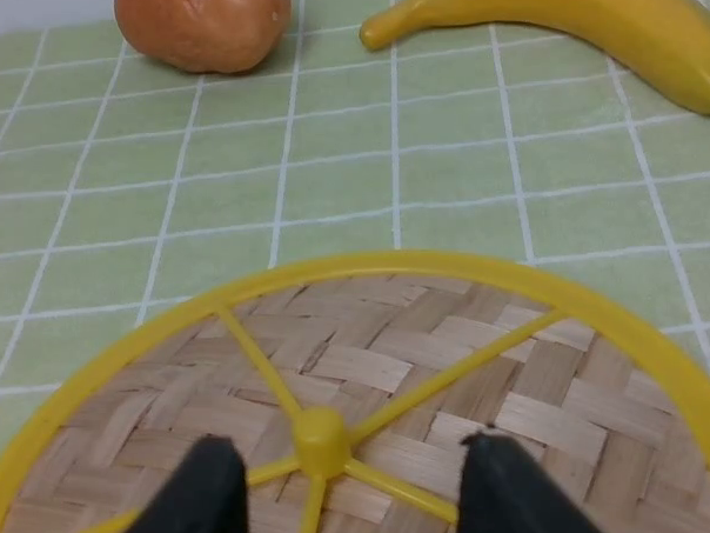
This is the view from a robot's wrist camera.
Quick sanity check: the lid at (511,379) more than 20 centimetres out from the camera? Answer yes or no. yes
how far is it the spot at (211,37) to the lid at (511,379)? 22.4 centimetres
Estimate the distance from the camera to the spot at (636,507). 26.0 centimetres
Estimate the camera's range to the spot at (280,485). 28.2 centimetres
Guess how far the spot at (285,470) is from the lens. 28.5 centimetres
